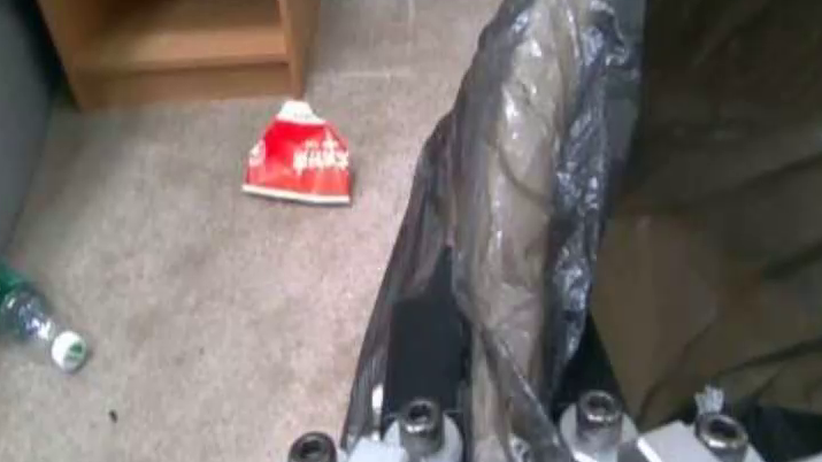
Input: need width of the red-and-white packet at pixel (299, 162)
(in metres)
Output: 0.148 metres
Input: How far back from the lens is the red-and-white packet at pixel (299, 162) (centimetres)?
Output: 85.1 centimetres
